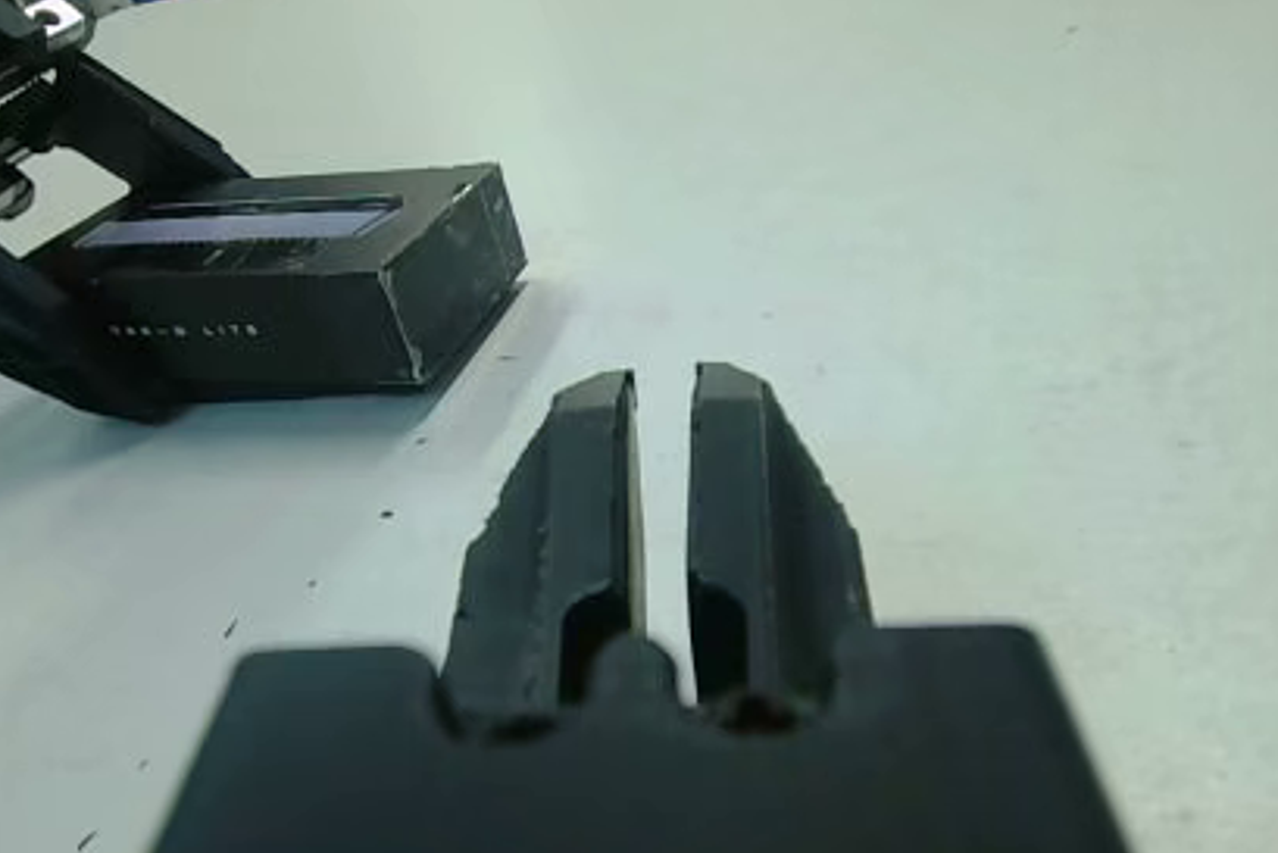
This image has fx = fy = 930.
**Question:** What's the end-to-end length of the box at pixel (298, 285)?
**Answer:** 9.7 cm

